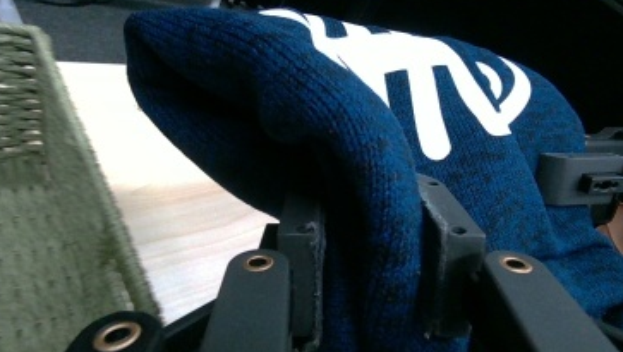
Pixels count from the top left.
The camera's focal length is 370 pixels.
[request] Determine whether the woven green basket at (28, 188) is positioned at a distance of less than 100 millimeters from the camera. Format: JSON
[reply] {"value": false}
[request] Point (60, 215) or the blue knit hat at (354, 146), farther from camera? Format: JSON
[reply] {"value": "point (60, 215)"}
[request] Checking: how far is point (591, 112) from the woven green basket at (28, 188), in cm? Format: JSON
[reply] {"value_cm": 156}
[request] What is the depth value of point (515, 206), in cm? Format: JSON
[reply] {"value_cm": 14}
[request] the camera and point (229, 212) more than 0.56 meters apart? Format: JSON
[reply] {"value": false}
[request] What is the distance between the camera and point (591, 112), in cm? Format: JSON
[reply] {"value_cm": 126}
